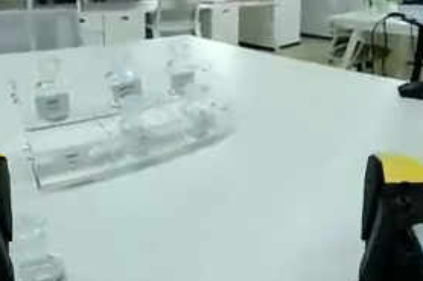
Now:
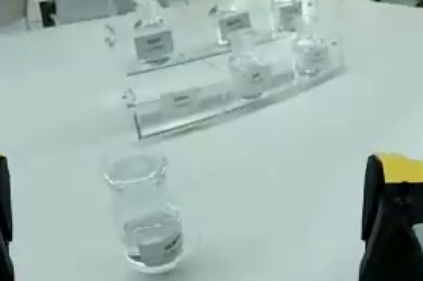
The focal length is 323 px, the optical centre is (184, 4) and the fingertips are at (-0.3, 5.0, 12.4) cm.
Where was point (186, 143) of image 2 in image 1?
[77, 195]
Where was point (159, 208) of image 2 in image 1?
[45, 253]
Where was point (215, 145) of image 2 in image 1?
[102, 198]
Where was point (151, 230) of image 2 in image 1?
[42, 268]
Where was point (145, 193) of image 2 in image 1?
[31, 243]
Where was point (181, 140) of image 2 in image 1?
[74, 192]
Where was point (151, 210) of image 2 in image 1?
[37, 255]
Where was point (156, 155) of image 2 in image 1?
[39, 215]
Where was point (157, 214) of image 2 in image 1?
[45, 257]
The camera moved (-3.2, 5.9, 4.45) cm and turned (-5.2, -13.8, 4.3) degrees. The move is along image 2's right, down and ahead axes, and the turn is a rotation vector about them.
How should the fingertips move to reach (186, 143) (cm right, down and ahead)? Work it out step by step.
In image 1: (77, 195)
Lens distortion: too large to triangulate
Estimated depth: about 33.6 cm
Right of the camera: about 0.2 cm
Down from the camera: about 15.5 cm
From the fingertips = (right, down, depth) - fingertips = (0.2, 15.5, 33.6) - (-0.3, 5.0, 12.4) = (0.5, 10.5, 21.2) cm
Would closing now pinch that exact spot? no
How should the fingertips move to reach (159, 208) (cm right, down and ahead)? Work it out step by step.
In image 1: (45, 253)
Lens distortion: too large to triangulate
Estimated depth: about 16.5 cm
Right of the camera: about -1.6 cm
Down from the camera: about 12.3 cm
From the fingertips = (right, down, depth) - fingertips = (-1.6, 12.3, 16.5) - (-0.3, 5.0, 12.4) = (-1.3, 7.3, 4.1) cm
Would closing now pinch that exact spot? no
